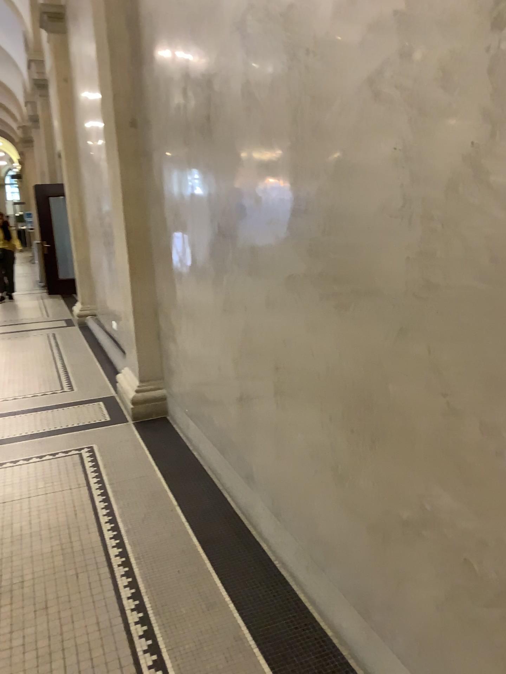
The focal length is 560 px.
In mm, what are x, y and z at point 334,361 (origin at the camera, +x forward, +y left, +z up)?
(1792, -257, -82)

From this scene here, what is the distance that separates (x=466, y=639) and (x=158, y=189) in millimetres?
3174

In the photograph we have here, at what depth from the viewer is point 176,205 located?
3.26 metres

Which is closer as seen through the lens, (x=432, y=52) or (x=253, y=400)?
(x=432, y=52)

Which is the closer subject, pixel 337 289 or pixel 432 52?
pixel 432 52

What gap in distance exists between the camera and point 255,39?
204 cm

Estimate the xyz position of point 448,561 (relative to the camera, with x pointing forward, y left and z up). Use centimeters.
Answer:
(138, -48, -56)

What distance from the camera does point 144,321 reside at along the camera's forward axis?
13.9 ft

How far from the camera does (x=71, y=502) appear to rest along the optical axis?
3068 millimetres

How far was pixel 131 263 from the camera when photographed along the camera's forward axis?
422 cm

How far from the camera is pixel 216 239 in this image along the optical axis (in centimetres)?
273

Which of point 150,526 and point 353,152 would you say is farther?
point 150,526

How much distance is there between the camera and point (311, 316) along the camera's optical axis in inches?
75.0

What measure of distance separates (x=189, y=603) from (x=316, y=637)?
0.52 metres

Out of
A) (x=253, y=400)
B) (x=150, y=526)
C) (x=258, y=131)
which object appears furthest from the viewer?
(x=150, y=526)

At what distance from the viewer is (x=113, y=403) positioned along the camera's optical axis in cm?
463

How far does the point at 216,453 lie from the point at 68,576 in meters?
1.04

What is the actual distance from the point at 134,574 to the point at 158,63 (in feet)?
9.10

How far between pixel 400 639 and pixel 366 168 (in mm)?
1344

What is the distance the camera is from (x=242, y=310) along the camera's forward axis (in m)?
2.51

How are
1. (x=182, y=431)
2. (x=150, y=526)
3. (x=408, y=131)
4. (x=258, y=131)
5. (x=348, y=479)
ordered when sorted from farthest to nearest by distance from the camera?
(x=182, y=431) → (x=150, y=526) → (x=258, y=131) → (x=348, y=479) → (x=408, y=131)

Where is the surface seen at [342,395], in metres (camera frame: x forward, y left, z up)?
(1.77, -0.28, -0.19)

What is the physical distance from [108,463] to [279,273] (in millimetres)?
2063
